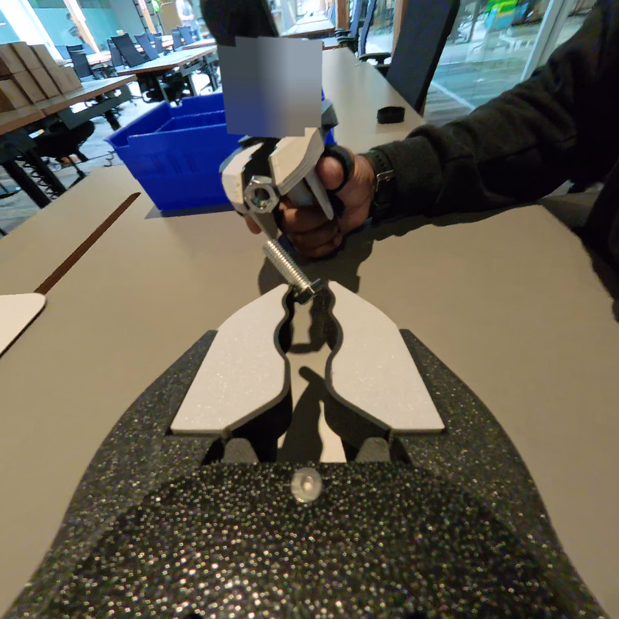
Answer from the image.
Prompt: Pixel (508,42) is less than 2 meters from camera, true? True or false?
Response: False.

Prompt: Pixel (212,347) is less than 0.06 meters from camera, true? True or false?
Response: False.

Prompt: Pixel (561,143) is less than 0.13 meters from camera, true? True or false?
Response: False.

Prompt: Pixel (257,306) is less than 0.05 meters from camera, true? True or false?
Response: False.

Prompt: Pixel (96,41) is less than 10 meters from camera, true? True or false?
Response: True.

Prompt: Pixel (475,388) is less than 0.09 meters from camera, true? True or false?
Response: False.

